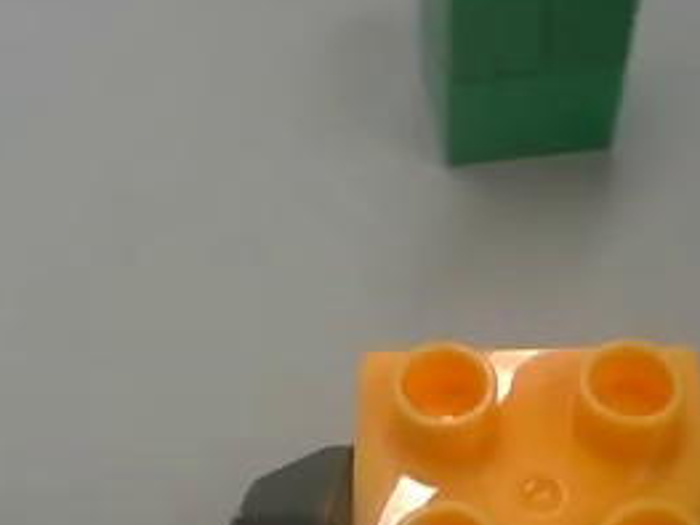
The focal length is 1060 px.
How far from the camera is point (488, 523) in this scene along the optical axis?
7.8 cm

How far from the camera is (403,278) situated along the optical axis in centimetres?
16.7

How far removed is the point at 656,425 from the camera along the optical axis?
0.083m

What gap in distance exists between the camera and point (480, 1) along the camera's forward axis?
0.533 ft

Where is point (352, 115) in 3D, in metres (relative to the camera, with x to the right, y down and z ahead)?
(0.001, -0.026, 0.192)

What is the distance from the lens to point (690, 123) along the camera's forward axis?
183 millimetres

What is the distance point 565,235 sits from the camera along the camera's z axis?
0.557 ft

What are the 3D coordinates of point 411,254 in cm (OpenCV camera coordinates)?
(1.0, -0.1, 17.0)

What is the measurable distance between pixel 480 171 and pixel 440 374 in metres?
0.094

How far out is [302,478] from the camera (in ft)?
0.287

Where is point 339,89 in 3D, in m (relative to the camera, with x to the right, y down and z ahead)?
(-0.002, -0.031, 0.197)

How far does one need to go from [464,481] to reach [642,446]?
1.5 centimetres

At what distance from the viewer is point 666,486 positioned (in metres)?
0.083

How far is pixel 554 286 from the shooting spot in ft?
0.536
